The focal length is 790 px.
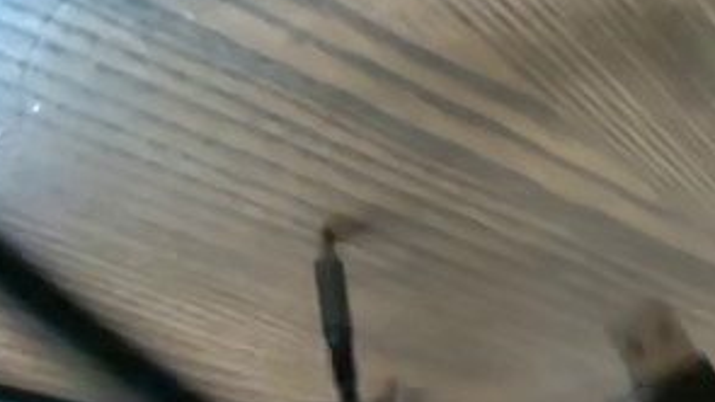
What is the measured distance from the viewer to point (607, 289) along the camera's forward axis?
0.273 meters

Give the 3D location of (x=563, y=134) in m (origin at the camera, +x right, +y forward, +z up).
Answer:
(0.057, 0.210, 0.018)

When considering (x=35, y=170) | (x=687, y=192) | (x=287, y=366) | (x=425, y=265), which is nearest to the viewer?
(x=35, y=170)

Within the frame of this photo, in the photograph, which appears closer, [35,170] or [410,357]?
[35,170]

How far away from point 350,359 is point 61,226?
115 mm

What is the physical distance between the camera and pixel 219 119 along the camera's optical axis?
20.1 cm

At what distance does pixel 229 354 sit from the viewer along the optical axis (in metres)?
0.290

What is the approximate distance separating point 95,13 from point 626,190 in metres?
0.151

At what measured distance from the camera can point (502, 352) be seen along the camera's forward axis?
0.304m

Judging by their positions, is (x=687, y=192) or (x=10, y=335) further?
(x=10, y=335)

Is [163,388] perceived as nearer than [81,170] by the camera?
No

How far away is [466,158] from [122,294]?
11.5cm

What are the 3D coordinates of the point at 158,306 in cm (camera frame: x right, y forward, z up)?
(-6.1, 26.3, -3.3)

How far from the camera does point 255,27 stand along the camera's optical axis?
179mm

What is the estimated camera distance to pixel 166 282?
25.3cm

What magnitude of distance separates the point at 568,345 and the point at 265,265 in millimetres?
128

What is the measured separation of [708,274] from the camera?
0.271 meters

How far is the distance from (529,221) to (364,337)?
0.081 meters

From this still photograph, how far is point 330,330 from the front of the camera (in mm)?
282

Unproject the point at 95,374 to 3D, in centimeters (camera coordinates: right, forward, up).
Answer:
(-8.8, 29.3, -6.0)

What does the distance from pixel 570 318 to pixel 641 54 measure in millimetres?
129

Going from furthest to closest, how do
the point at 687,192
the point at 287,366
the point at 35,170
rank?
1. the point at 287,366
2. the point at 687,192
3. the point at 35,170

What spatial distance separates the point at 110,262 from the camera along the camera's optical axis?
24.4cm
